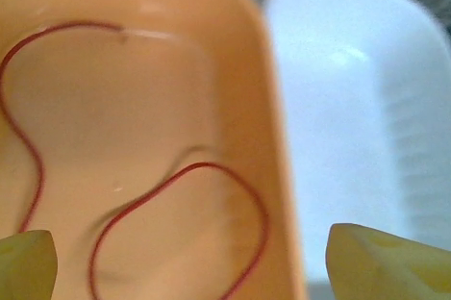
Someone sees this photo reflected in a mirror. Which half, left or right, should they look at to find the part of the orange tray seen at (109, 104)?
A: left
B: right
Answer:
B
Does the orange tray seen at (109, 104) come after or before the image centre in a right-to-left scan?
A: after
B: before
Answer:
A
